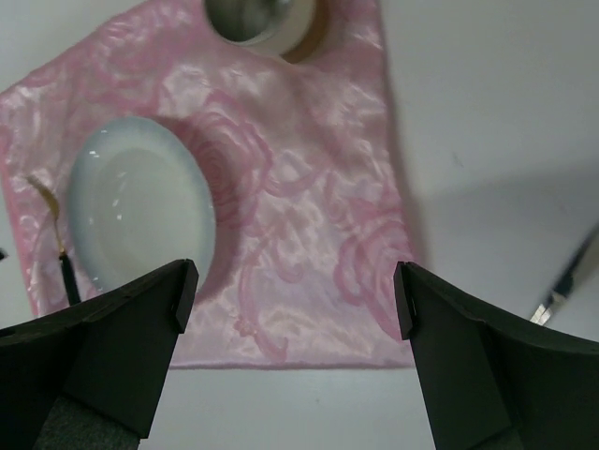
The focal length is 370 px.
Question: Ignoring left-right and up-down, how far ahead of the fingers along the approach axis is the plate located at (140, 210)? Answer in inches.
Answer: For the fingertips to be even with the plate located at (140, 210), the arm must advance 7.6 in.

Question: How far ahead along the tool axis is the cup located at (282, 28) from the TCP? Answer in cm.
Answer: Counting only the direction the gripper points, the cup located at (282, 28) is ahead of the jaw tips by 18.2 cm.

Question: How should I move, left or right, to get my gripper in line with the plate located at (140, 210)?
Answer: Aligning the TCP with the plate located at (140, 210) requires a shift to the left.

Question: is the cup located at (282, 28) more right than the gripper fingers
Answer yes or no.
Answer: No

